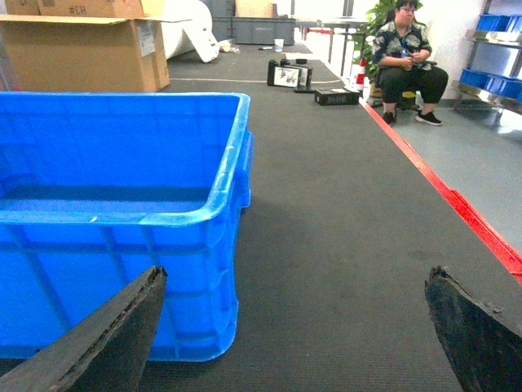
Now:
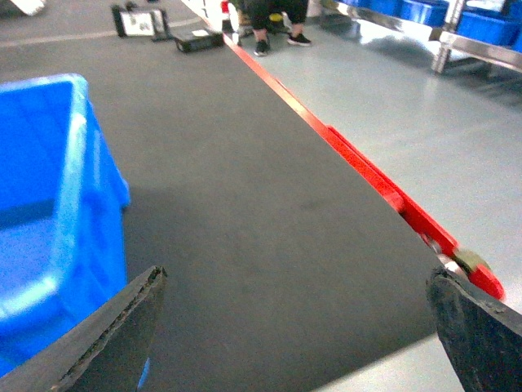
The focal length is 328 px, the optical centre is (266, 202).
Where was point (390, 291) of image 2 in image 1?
hidden
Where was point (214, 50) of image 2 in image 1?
[347, 106]
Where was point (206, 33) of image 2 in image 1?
[344, 91]
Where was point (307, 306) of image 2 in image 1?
[398, 345]
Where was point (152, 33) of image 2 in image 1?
[295, 86]
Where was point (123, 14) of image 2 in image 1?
[277, 68]
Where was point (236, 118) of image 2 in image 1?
[358, 163]
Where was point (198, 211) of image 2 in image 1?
[306, 229]
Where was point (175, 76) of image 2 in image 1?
[308, 120]
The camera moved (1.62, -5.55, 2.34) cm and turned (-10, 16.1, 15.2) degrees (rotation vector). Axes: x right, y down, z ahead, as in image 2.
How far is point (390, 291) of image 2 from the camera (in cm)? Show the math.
Same point in image 1: hidden, so can't triangulate
Depth: about 36.4 cm
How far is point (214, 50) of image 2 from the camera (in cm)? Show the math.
Same point in image 1: (347, 106)
Lens distortion: small
Without the rotation = (347, 106) rotated by (10, -16.1, -15.2) degrees = (219, 36)
Shift in y = 36 - 50 = -14 px
Pixels from centre = 36 - 202 = -166 px
Depth = (focal length * move down - pixels from centre * move ahead) / shift = (328 * (-5.55) - (-166) * 2.34) / (-14) = (-1820.4 - (-388.44)) / (-14) = -1431.96 / (-14) = 102.3 cm
